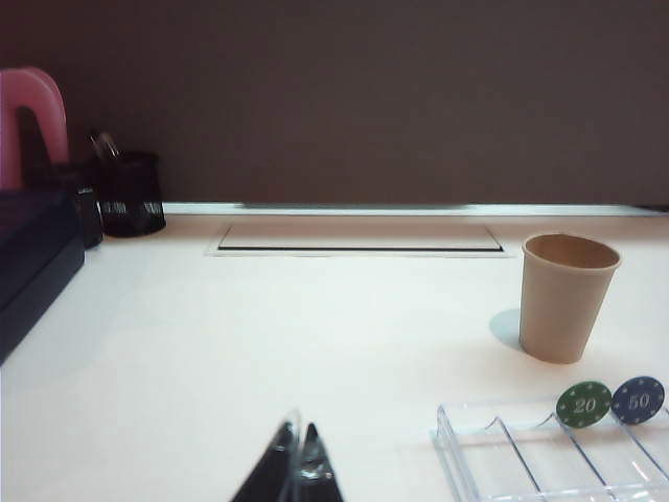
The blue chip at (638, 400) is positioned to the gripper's right.
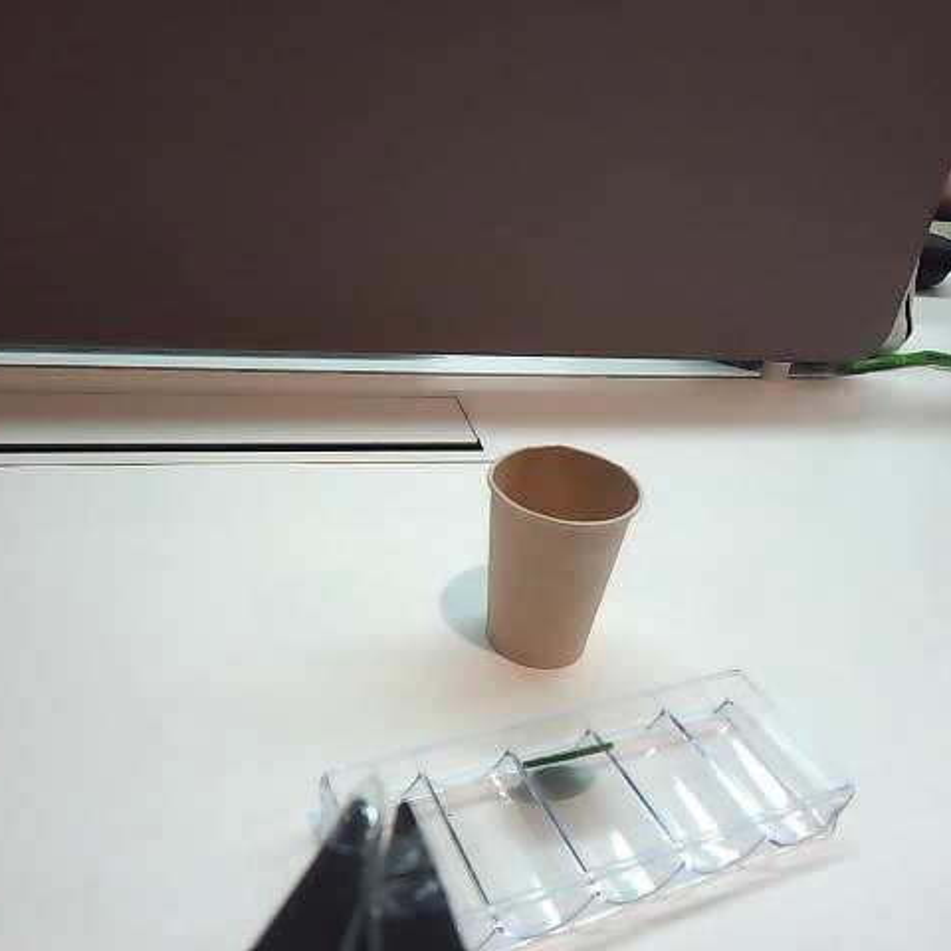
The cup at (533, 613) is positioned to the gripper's right.
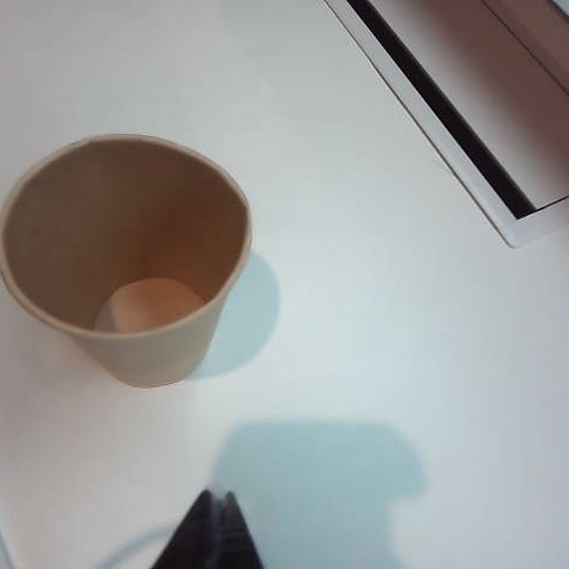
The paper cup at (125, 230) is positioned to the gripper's left.
